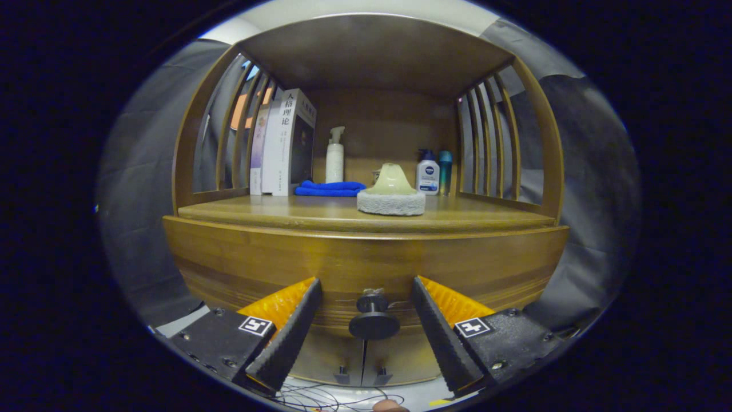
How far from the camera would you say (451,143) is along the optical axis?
0.489 metres

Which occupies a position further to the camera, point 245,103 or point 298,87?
point 298,87

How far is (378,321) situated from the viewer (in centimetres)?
10.6

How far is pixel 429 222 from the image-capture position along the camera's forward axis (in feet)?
0.523

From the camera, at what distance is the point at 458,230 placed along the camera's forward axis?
158 millimetres

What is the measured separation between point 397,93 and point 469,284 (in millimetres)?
585

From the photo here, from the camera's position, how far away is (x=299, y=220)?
156mm

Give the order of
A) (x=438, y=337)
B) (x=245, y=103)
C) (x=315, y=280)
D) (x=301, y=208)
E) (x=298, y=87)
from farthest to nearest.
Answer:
(x=298, y=87) > (x=245, y=103) > (x=301, y=208) > (x=315, y=280) > (x=438, y=337)

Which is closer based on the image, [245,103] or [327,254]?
[327,254]

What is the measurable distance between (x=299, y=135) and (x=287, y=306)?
0.391m

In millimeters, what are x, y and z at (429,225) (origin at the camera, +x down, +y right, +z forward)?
(11, 51, 158)

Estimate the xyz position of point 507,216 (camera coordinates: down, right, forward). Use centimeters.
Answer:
(0.4, 16.8, 18.6)

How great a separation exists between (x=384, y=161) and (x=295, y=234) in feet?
1.358

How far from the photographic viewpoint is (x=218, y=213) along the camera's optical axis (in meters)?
0.152

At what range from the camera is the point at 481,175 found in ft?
1.317

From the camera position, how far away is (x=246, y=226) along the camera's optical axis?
0.486 feet

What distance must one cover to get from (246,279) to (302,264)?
0.072 meters
